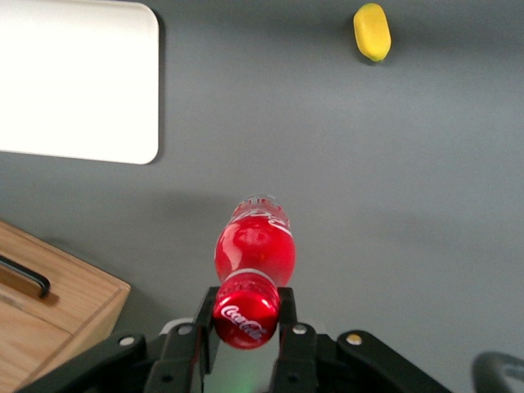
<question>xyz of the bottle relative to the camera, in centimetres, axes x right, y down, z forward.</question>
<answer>(-0.6, 2.7, 17.7)</answer>
